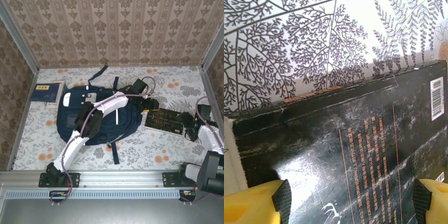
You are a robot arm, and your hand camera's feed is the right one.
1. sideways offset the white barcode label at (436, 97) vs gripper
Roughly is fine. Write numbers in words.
Eight centimetres to the right
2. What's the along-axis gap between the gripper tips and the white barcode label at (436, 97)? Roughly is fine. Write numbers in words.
Twelve centimetres
